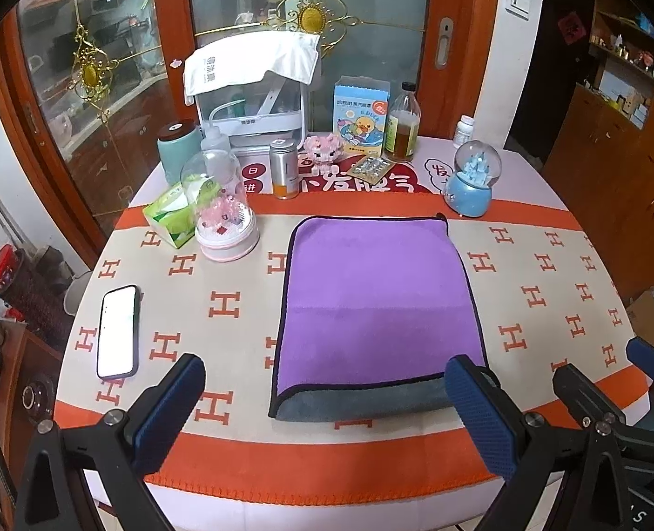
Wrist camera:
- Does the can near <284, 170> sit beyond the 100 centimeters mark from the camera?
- no
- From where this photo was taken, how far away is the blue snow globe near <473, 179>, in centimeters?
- 48.9 centimeters
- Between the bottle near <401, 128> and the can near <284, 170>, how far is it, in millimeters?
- 292 millimeters
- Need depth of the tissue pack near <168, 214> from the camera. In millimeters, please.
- 430 millimeters
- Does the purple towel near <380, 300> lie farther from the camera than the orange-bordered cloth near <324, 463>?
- yes
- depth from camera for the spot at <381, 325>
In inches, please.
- 15.0 inches
